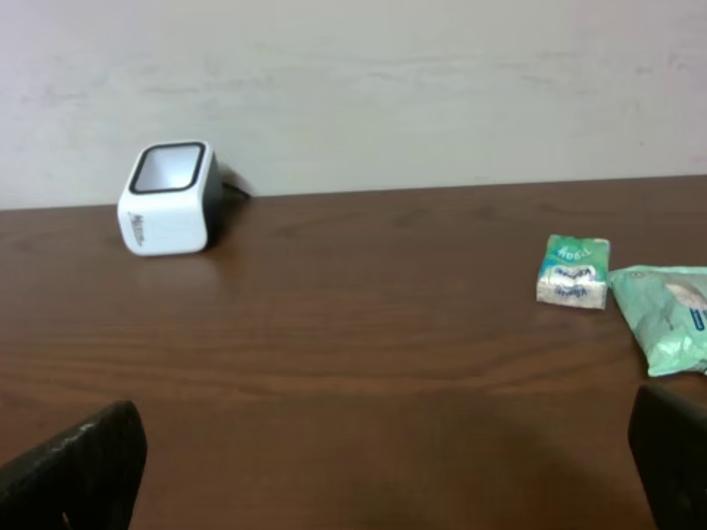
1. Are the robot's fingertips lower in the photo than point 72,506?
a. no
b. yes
a
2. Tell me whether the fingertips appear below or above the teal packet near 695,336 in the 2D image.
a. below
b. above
a
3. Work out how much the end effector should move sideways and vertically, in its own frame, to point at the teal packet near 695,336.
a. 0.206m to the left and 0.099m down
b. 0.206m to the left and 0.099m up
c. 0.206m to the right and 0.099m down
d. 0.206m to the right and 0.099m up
c
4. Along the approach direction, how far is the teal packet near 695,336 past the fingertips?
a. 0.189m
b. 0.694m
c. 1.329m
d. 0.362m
a
